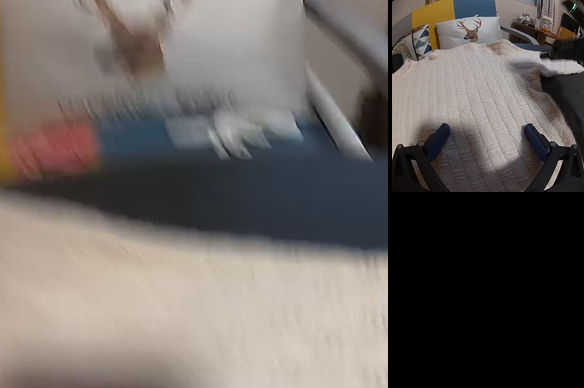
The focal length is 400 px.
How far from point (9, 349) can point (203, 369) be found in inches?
4.02

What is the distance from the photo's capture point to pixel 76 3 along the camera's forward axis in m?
0.56

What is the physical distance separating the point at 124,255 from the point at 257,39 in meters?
0.47

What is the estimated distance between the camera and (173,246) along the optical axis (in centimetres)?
22.4

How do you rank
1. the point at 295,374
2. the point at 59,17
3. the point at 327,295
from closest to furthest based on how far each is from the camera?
the point at 295,374 < the point at 327,295 < the point at 59,17

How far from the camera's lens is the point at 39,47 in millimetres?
577

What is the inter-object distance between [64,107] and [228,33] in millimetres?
271

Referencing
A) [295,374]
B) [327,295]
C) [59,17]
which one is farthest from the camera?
[59,17]

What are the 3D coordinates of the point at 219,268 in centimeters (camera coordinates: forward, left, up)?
(21.2, -1.4, -4.0)

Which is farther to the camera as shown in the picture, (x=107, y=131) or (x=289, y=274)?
(x=107, y=131)

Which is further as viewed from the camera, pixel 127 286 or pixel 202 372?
pixel 127 286

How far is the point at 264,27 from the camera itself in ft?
1.88

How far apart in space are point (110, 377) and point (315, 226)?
0.15 m

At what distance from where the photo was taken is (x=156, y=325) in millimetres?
184

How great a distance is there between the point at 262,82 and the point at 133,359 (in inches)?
20.37

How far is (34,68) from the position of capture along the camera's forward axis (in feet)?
1.94

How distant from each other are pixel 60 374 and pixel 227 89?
510 millimetres

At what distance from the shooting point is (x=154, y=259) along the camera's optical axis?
217 millimetres

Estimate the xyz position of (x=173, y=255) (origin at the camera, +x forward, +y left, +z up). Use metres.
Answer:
(0.218, 0.012, -0.034)

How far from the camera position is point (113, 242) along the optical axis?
0.751 feet

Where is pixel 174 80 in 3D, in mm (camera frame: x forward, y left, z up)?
(585, 30, 174)

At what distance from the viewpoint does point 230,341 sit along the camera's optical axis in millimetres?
175
